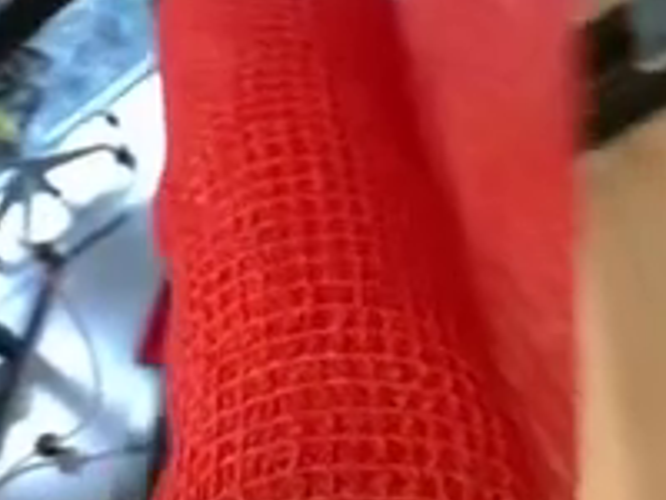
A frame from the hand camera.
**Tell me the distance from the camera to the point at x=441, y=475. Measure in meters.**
Roughly 0.09 m.

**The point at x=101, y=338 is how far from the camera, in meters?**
Somewhere near 3.00 m.

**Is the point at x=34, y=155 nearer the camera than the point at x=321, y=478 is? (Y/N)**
N

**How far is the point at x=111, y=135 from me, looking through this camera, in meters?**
Roughly 3.66 m.

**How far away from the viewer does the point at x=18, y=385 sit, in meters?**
Roughly 3.13 m.

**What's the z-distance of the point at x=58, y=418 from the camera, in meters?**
It's roughly 2.83 m from the lens.

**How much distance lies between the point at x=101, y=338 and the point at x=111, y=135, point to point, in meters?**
I get 0.93 m.

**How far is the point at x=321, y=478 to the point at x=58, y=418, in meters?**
They're about 2.87 m apart.

